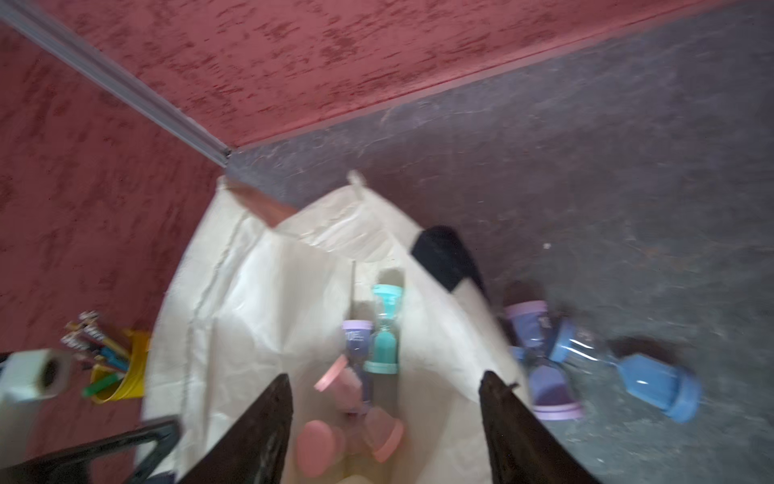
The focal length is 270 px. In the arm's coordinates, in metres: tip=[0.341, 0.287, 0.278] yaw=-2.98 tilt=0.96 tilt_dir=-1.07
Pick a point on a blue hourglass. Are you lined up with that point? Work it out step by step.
Blue hourglass: at (657, 384)
Spot straight below the gripper: (482, 375)
Offset right in the image ~ 0.146 m
Offset up in the image ~ -0.004 m
Image right, in the arm's axes = (cos(yaw), sin(yaw)) = (cos(-2.98), sin(-2.98)) = (-0.987, -0.161)
Image up, in the arm's axes = (-sin(yaw), cos(yaw)) = (0.161, -0.987)
Move = offset right * image right + offset up * image up = 0.146 * (-0.987, -0.161) + (-0.004) * (0.161, -0.987) = (-0.145, -0.020) m
Target = tip + move = (0.341, 0.287) + (-0.145, -0.020) = (0.196, 0.267) m
Length of the move = sqrt((-0.145)**2 + (-0.020)**2) = 0.146 m
Lined up (within 0.02 m)? 0.146 >= 0.02, so no
